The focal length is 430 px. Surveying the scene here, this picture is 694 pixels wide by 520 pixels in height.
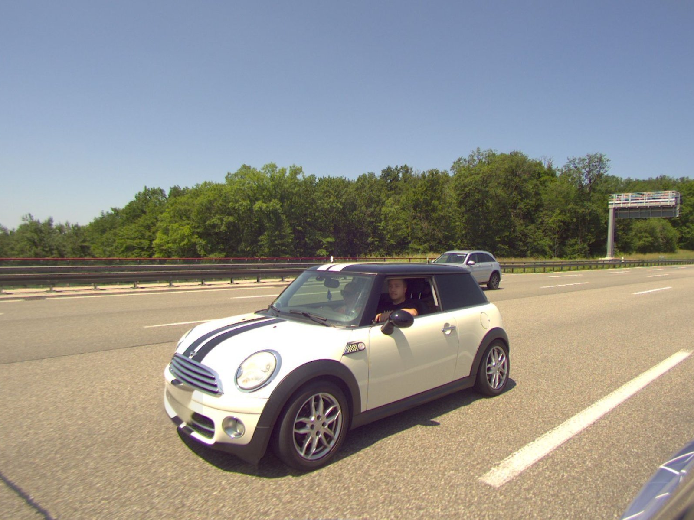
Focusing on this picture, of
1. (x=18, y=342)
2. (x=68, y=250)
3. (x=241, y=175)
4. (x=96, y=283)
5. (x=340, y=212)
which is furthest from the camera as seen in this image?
(x=340, y=212)

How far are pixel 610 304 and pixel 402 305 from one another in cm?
1102

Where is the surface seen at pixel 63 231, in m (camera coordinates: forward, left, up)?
(57.30, 38.85, 3.82)

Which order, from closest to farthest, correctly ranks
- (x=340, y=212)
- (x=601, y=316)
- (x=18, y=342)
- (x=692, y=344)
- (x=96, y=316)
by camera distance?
(x=18, y=342) → (x=692, y=344) → (x=96, y=316) → (x=601, y=316) → (x=340, y=212)

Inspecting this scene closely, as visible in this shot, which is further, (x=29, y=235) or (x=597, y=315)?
(x=29, y=235)

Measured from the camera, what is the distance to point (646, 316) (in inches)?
423

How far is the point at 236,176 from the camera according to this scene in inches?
2702

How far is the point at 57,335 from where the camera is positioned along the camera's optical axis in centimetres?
764

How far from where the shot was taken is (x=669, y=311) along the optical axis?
38.4 feet

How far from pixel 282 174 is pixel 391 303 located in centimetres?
6194

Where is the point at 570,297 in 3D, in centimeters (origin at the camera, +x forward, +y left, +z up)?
(1543, -780, -125)

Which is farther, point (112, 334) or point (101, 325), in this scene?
point (101, 325)

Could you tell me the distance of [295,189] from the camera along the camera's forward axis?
65.9 m

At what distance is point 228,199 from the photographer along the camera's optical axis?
209 feet

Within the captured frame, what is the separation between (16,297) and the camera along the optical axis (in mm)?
12808

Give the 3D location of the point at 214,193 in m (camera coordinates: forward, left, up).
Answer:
(63.54, 19.88, 9.61)

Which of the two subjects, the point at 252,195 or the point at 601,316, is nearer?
the point at 601,316

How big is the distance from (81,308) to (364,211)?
226ft

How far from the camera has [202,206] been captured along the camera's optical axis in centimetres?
6823

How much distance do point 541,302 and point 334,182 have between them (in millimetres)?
60148

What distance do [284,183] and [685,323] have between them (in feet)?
214

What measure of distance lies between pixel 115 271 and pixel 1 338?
8367 millimetres

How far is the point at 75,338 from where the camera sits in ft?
24.0
